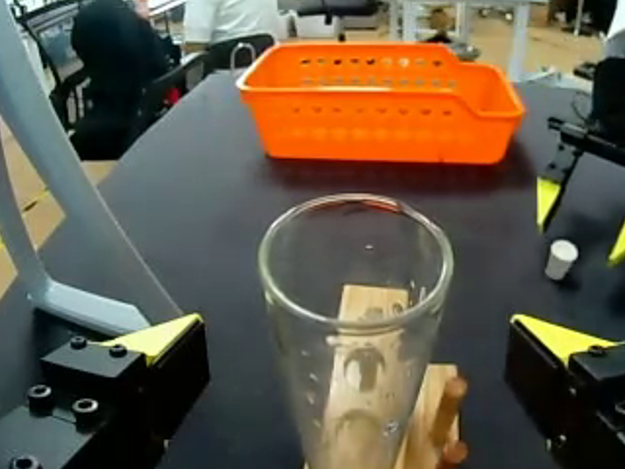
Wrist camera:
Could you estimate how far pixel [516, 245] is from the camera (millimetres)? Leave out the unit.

321

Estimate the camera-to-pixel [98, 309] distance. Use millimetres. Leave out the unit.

286

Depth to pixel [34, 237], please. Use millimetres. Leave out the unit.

1580

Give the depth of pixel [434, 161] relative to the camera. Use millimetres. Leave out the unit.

413

